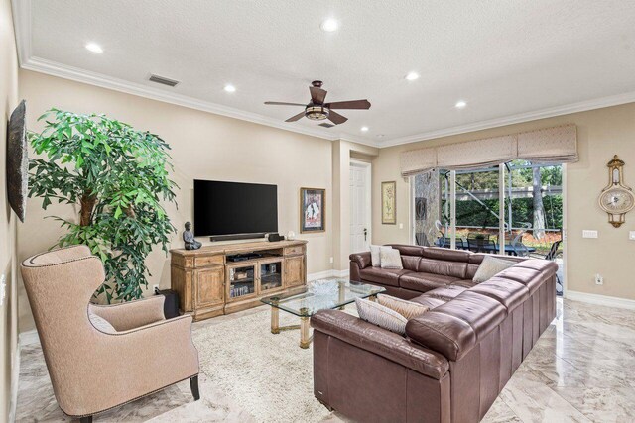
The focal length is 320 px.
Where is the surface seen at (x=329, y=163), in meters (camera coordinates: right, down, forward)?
(0.26, -0.99, 6.54)

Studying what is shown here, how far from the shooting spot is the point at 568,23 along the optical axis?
2676mm

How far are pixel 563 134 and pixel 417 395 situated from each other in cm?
507

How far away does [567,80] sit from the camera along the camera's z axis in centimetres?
390

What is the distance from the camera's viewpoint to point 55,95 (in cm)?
354

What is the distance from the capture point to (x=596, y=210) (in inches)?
184

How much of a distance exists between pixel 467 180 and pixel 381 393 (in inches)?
214

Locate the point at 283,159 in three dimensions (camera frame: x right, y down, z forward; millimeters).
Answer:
(-622, -938, 5734)

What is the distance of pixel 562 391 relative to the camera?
2.47m

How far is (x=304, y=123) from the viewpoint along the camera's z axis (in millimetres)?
5781

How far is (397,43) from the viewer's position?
118 inches

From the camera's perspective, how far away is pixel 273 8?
2500 mm

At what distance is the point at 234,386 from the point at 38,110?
3562 mm

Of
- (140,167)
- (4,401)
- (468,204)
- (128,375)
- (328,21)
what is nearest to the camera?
(4,401)

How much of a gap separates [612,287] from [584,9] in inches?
158

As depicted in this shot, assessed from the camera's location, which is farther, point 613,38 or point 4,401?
point 613,38

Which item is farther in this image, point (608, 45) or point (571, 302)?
point (571, 302)

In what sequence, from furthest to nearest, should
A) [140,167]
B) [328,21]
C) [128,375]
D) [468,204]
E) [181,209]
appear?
[468,204] → [181,209] → [140,167] → [328,21] → [128,375]

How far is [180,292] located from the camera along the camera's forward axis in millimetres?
4023

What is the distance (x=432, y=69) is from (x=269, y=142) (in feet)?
9.62

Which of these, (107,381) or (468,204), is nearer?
(107,381)

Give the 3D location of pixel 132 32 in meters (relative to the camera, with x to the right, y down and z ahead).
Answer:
(-1.68, -1.63, 2.86)

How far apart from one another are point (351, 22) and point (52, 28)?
264 cm
